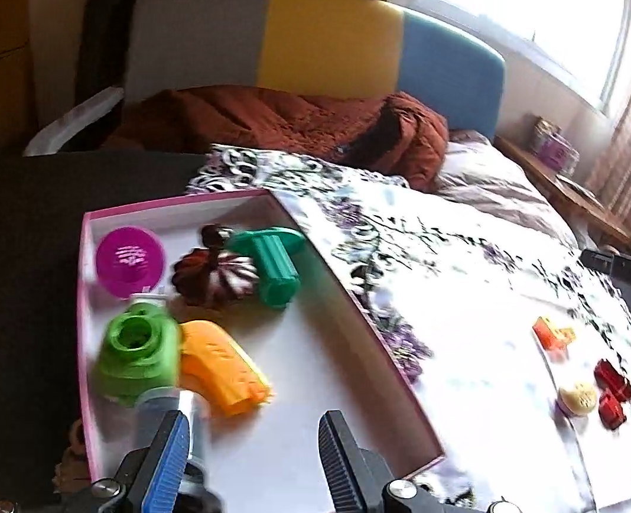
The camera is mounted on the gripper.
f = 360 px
Question: How far is point (383,385) from me, looking through this camera?
Options: 156 millimeters | 104 millimeters | 70 millimeters | 234 millimeters
Answer: 234 millimeters

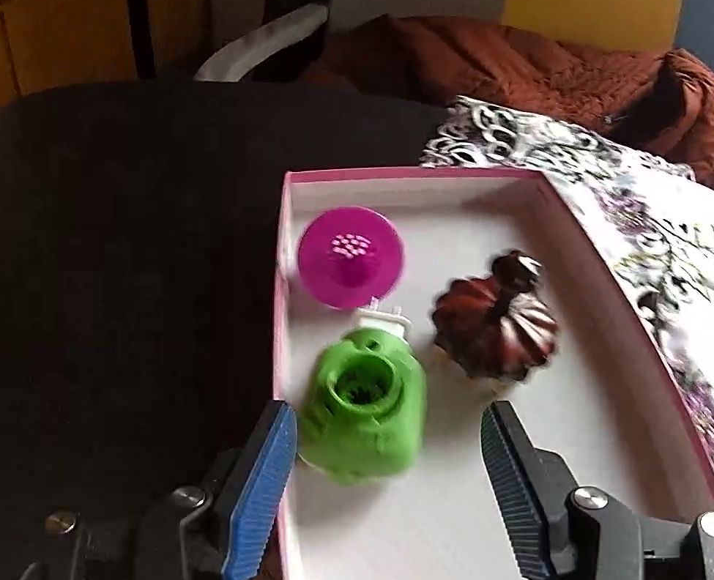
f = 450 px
Question: How far is the magenta disc at (351,266) from me, looking through this camera?
Options: 244 millimeters | 174 millimeters
Answer: 244 millimeters

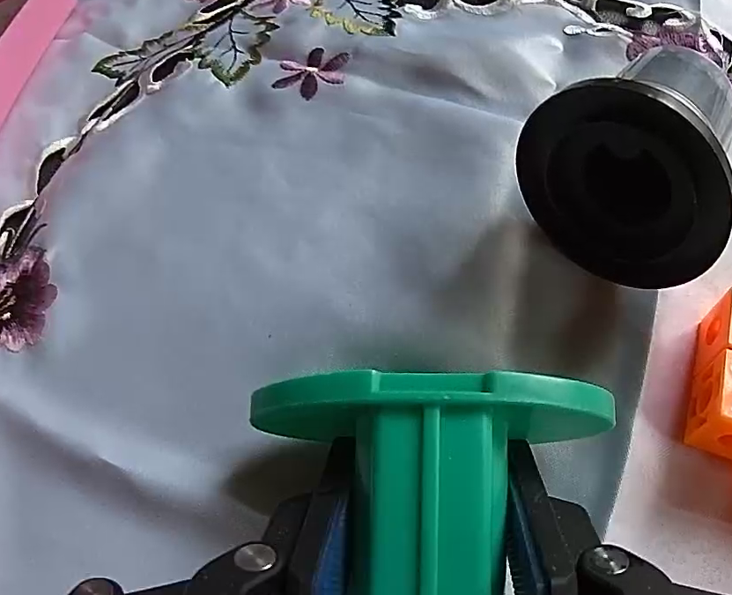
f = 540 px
Question: How far is the teal flanged spool at (432,483) from me, looking through this camera?
Options: 87 millimeters | 61 millimeters
Answer: 87 millimeters

